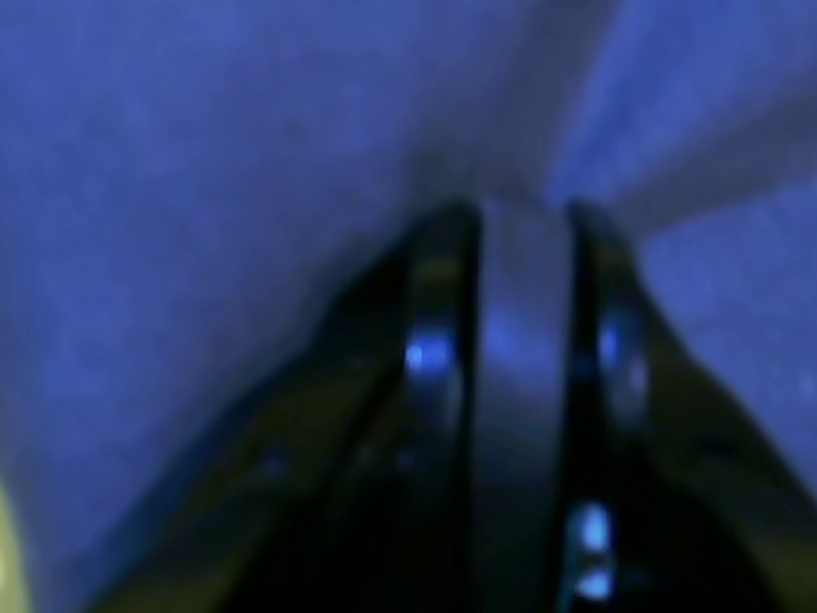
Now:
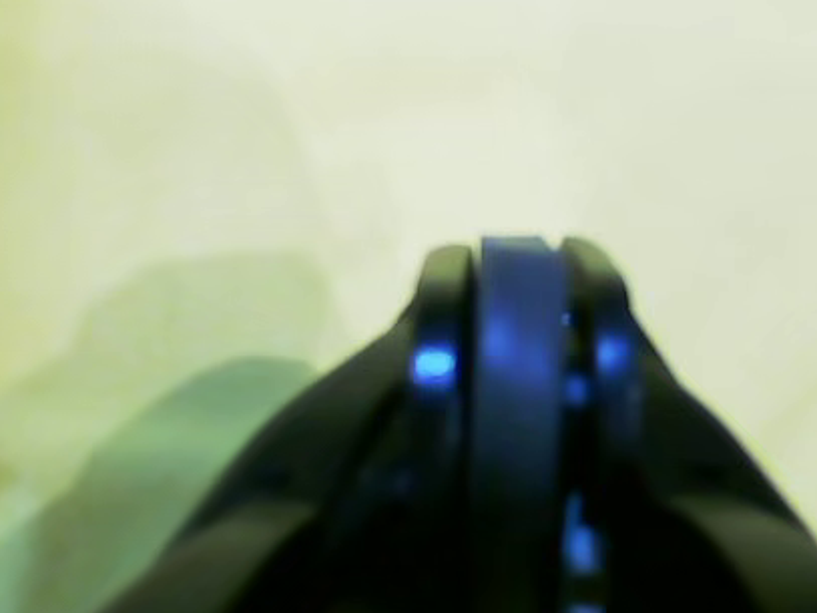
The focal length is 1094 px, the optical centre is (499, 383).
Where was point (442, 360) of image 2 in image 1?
moved
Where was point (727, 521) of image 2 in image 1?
on the gripper
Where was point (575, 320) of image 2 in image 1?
on the gripper
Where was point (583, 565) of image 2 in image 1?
on the gripper
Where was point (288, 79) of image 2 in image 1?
out of view
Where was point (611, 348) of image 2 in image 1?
on the gripper
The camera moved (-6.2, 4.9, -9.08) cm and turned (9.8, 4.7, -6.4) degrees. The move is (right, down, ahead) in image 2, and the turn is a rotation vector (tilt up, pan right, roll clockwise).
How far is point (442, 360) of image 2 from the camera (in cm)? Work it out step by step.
Match in image 1: it moved, so can't triangulate
Depth by eye ≈ 10.0 cm
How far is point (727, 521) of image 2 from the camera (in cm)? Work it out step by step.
Match in image 1: it moves with the camera, so can't triangulate
Depth by eye ≈ 8.2 cm
